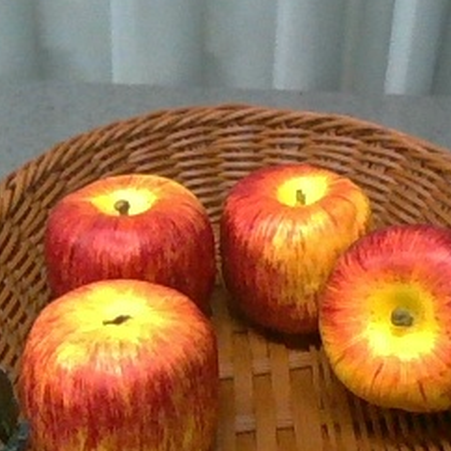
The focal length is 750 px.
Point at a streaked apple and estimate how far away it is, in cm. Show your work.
Pixel: (416, 312)
Endpoints: (417, 226), (417, 410)
Span in pixels = 410 - 226 = 184 px
Actual span ~ 6.5 cm
Depth = focal length * actual span / span in pixels = 750 * 6.5 / 184 = 26.5 cm
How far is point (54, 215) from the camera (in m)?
0.31
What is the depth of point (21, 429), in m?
0.10
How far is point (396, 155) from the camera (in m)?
0.40
